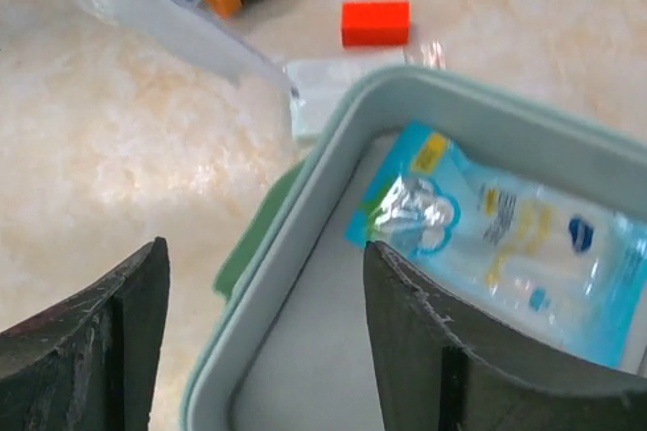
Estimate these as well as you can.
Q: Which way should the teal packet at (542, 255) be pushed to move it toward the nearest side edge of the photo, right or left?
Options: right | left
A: right
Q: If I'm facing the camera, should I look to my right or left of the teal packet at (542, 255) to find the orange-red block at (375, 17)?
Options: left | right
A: right
